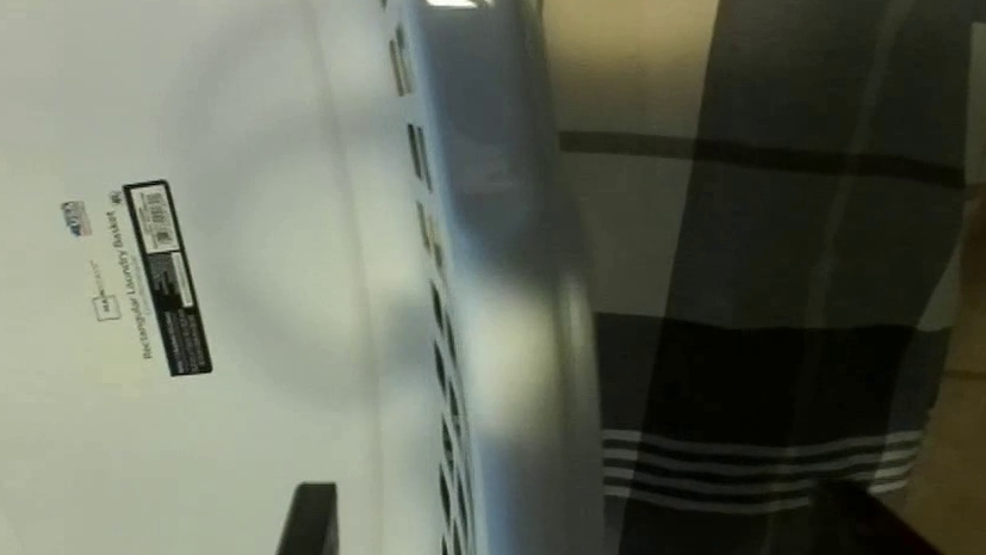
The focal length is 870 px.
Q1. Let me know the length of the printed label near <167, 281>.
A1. Roughly 3.3 inches

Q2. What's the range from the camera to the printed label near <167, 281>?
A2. Roughly 17.3 inches

